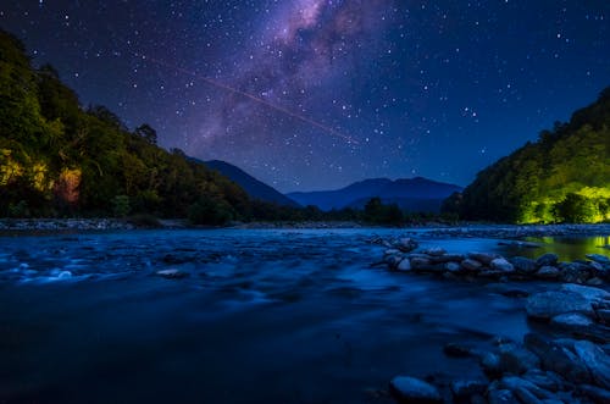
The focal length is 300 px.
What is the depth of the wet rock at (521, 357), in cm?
232.4
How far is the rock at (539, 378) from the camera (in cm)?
206.8
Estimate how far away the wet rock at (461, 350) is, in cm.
274.8
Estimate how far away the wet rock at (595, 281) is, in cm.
579.3
